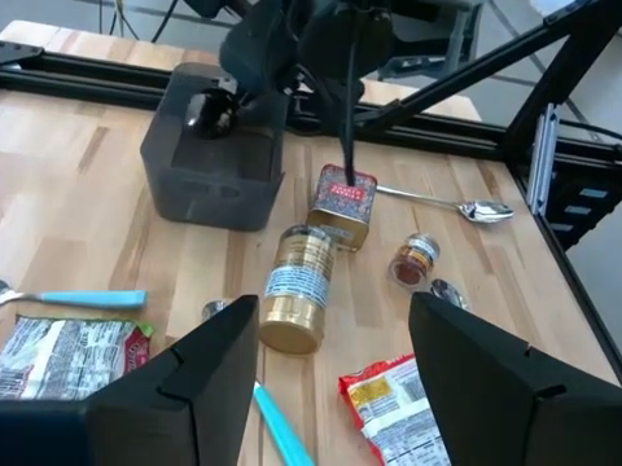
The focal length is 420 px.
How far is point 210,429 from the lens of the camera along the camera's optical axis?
0.067m

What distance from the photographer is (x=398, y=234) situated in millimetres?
506

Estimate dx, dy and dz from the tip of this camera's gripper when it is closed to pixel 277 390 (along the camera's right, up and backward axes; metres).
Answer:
(-0.035, -0.112, -0.241)

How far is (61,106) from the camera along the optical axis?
52.5 cm

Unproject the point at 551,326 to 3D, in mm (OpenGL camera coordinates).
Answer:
(262, -103, -462)

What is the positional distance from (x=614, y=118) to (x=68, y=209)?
332.8cm

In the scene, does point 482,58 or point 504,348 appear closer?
point 504,348

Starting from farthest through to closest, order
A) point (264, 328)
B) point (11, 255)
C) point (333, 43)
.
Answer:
point (11, 255) > point (264, 328) > point (333, 43)

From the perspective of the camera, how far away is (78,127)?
1.664 ft

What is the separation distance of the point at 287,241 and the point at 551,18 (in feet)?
1.397

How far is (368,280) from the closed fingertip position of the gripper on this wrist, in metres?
0.347

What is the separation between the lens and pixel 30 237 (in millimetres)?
392

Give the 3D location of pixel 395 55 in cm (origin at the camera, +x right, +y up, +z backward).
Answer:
(32.3, 68.1, -161.4)

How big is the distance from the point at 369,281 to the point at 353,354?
89mm

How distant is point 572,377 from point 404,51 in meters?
1.730

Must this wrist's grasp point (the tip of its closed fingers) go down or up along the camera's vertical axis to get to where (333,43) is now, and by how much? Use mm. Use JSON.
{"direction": "up", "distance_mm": 149}

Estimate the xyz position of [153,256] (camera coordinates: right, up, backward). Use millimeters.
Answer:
(-156, -24, -409)

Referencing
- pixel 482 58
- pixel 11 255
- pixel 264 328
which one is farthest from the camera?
pixel 482 58

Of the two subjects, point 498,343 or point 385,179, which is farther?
point 385,179

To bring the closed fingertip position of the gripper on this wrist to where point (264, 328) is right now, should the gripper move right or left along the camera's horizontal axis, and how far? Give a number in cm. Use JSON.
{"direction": "left", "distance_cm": 4.5}

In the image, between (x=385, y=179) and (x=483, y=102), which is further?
(x=483, y=102)

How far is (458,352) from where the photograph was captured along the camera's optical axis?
0.266 ft

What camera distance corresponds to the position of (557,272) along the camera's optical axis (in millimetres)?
523

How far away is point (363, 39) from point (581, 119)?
2970 millimetres

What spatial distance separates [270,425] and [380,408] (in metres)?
0.087

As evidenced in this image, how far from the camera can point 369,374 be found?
34.7cm

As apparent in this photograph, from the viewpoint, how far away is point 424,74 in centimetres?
174.0
